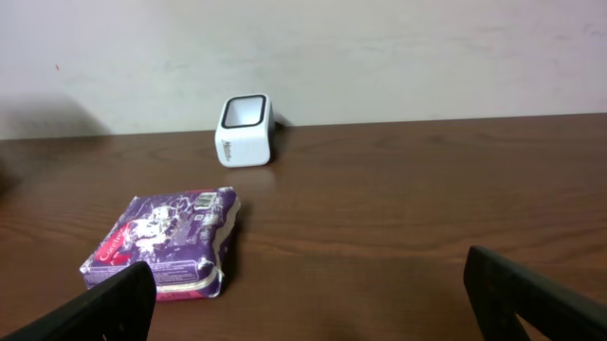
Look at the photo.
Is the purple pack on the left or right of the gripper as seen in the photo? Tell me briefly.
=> For the purple pack, it's left.
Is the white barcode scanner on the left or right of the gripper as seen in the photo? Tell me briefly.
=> For the white barcode scanner, it's left.
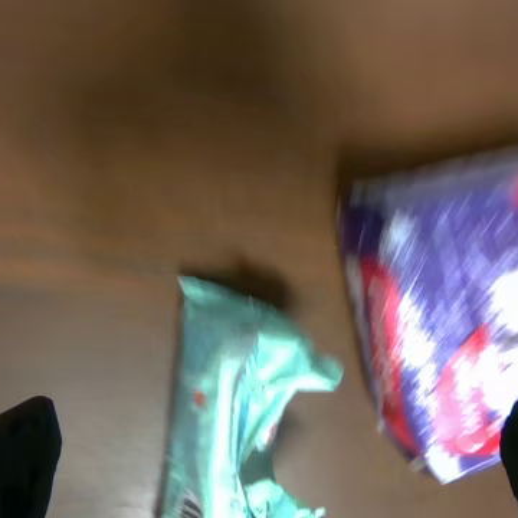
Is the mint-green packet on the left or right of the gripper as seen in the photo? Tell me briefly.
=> For the mint-green packet, it's left.
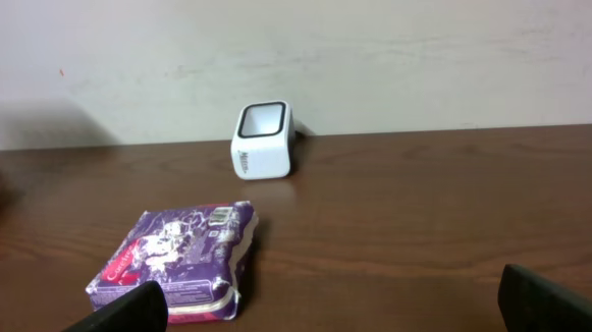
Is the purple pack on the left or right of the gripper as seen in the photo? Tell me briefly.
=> For the purple pack, it's left.
